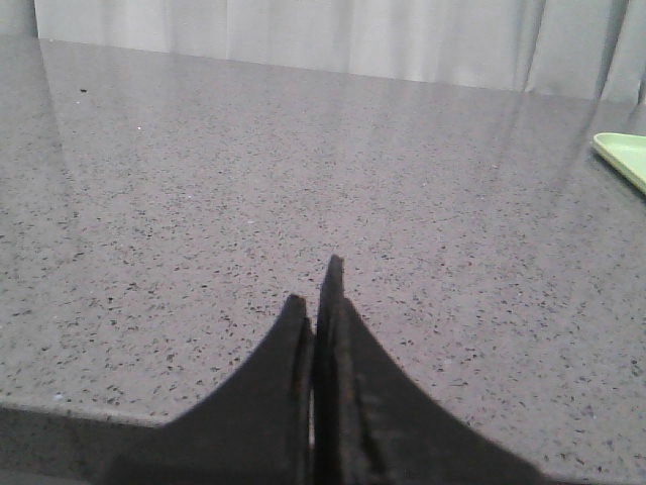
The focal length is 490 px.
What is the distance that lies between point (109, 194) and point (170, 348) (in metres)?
0.158

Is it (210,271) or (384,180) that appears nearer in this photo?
(210,271)

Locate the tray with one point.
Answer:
(626, 157)

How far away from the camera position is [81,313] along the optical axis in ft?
0.724

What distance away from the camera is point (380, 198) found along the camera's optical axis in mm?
354

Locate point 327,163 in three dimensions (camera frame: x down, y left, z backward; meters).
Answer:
(-0.047, -0.003, -0.407)

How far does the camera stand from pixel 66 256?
0.259 m

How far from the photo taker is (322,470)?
0.088 m

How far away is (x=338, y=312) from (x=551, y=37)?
2.343 feet

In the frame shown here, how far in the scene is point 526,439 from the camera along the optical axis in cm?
18.2

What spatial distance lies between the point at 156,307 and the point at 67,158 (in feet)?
0.666

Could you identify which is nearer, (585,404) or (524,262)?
(585,404)

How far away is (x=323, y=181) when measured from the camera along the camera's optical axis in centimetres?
37.3

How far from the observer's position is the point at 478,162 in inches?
17.34

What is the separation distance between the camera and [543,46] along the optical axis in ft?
2.286

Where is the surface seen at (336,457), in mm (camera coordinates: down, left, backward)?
(36, -2, -76)

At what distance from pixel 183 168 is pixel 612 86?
0.644 metres

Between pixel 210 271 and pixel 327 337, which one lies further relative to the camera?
pixel 210 271
